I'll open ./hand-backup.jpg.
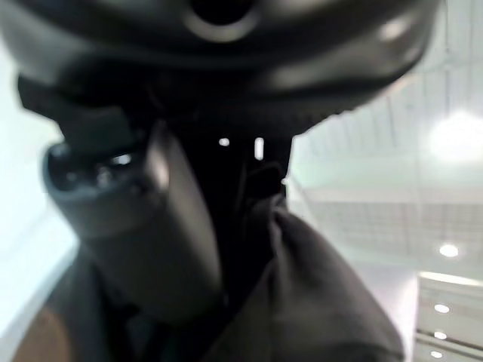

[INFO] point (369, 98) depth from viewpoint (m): 0.062
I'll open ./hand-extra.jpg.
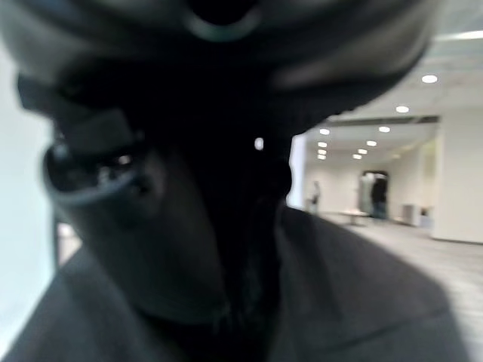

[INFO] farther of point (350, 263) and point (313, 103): point (350, 263)
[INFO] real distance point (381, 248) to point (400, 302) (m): 0.024
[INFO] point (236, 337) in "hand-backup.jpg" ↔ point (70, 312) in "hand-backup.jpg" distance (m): 0.053
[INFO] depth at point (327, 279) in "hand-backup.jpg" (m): 0.073
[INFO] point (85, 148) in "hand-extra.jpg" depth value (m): 0.056
